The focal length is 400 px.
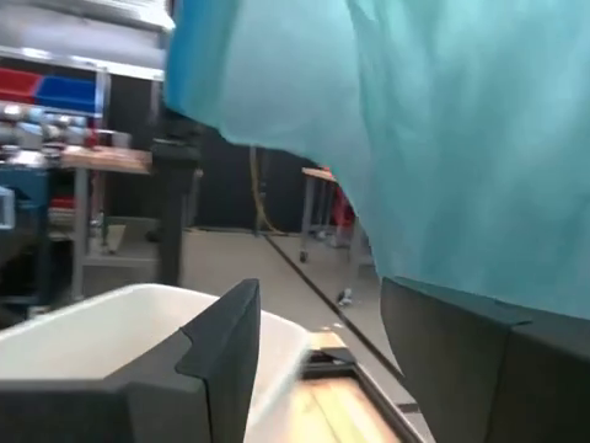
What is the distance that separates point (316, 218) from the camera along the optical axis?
176.26 inches

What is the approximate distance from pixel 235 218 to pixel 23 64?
8.383 feet

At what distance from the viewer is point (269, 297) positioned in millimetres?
3070

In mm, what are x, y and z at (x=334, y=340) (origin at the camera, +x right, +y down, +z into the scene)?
(90, 271, 911)

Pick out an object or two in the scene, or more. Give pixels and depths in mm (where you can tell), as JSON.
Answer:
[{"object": "sheet", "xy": [477, 289]}, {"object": "bin", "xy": [97, 332], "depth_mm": 327}]

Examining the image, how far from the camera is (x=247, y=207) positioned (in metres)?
4.528

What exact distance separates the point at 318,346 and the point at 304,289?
246.2 centimetres

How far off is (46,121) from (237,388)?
2.671 metres

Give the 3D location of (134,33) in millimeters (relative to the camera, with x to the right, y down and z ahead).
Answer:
(-1750, -2040, 4265)

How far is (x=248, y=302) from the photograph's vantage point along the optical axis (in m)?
0.089

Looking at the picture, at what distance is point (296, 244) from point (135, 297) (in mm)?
4193

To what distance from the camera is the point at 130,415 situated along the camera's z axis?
4.2 centimetres

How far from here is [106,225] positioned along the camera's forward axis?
10.337 ft

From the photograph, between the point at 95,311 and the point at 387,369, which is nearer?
the point at 95,311

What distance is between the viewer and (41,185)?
84.05 inches

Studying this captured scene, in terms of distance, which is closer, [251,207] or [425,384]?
[425,384]

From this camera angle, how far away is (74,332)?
0.306 meters

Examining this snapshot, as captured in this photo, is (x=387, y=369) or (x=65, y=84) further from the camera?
(x=65, y=84)
